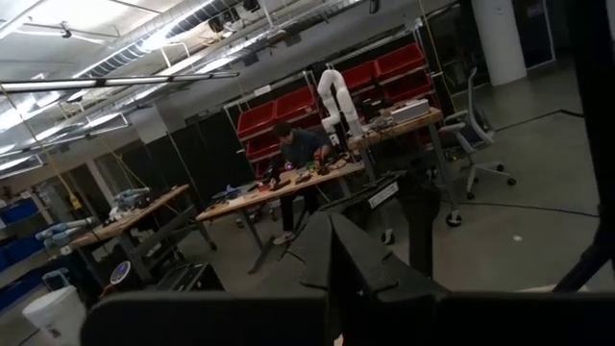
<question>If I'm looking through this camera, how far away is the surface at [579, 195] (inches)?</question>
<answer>91.5</answer>
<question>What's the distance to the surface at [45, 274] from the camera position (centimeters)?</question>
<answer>309.5</answer>
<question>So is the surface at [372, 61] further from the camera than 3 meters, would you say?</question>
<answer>Yes</answer>
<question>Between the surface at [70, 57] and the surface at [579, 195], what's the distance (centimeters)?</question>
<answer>547.1</answer>
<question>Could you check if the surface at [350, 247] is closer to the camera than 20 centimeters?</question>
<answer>Yes</answer>
